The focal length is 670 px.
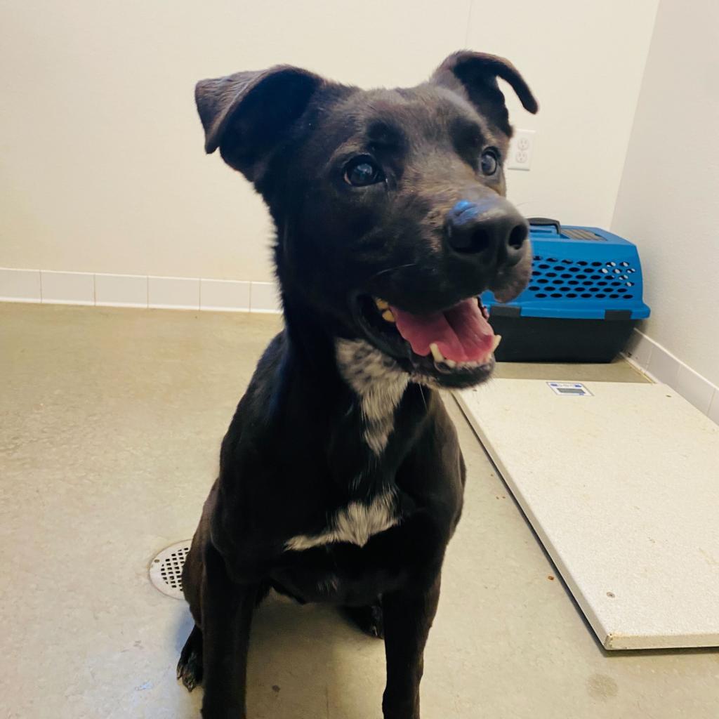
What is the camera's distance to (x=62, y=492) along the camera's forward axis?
161 cm

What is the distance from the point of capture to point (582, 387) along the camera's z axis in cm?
236

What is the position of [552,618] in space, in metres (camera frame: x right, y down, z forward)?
(0.40, 0.53, 1.37)

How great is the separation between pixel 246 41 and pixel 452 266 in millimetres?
2176

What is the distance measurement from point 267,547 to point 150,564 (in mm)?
610

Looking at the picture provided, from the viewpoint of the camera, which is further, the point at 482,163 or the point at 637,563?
the point at 637,563

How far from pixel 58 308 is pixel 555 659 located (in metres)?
2.28

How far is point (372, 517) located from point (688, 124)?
2.17m

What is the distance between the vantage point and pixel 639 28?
2645mm

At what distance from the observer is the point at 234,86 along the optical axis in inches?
35.8

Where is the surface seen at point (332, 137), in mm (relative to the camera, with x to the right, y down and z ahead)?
(-35, -289, 867)

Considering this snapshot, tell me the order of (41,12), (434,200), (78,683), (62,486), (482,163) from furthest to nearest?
(41,12) → (62,486) → (78,683) → (482,163) → (434,200)

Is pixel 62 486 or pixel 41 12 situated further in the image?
pixel 41 12

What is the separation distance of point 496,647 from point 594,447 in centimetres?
84

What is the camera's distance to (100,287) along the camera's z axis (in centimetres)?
277

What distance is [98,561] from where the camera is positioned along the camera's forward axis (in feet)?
4.64

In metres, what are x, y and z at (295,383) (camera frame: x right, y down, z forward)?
(-0.09, 0.03, 0.95)

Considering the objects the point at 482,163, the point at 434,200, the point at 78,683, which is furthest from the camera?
the point at 78,683

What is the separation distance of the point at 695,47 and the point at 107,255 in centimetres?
237

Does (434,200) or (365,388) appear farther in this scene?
(365,388)

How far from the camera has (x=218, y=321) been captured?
2754 mm

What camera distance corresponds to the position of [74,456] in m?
1.75

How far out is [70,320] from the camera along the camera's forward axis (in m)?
2.60
